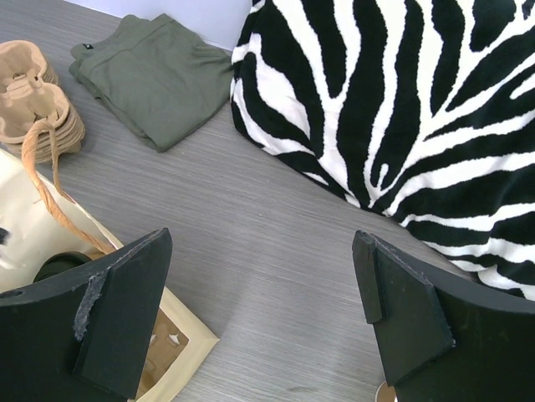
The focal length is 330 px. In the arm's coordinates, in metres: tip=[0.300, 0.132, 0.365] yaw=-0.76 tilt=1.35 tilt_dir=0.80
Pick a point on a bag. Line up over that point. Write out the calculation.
Bag: pixel (45, 222)
Going straight down, the gripper lands at: (247, 326)
Gap right in the picture ≈ -0.214 m
Gap up in the picture ≈ 0.078 m
Picture right, in the arm's axes = (cos(yaw), sin(yaw)) = (cos(-0.76), sin(-0.76)) = (0.725, -0.689)
Picture up, in the arm's axes = (-sin(yaw), cos(yaw)) = (0.689, 0.725)
Move = gap right * picture right + gap up * picture up = -0.214 * (0.725, -0.689) + 0.078 * (0.689, 0.725) = (-0.101, 0.204) m
Goal = tip + move = (0.300, 0.132) + (-0.101, 0.204) = (0.199, 0.336) m
Length of the move = sqrt((-0.101)^2 + 0.204^2) = 0.228 m
Lined up to begin with (within 0.02 m)? 0.228 >= 0.02, so no
